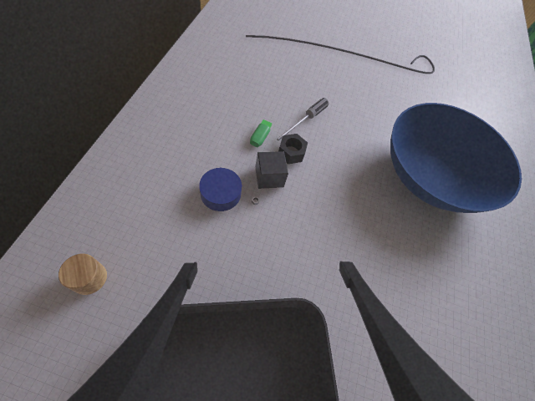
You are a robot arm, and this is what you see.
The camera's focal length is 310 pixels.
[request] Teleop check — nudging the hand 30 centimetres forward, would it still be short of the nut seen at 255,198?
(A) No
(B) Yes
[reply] (A) No
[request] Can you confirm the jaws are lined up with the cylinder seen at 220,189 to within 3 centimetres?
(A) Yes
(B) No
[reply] (B) No
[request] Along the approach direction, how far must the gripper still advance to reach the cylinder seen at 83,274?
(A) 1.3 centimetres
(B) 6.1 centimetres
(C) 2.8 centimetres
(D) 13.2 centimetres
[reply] (D) 13.2 centimetres
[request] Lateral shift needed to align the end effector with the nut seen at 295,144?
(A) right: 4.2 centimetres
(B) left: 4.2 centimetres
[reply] (A) right: 4.2 centimetres
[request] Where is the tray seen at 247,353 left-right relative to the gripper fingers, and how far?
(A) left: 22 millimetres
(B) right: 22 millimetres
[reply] (A) left: 22 millimetres
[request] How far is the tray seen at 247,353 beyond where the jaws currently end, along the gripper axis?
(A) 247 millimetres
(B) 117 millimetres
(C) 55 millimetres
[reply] (B) 117 millimetres
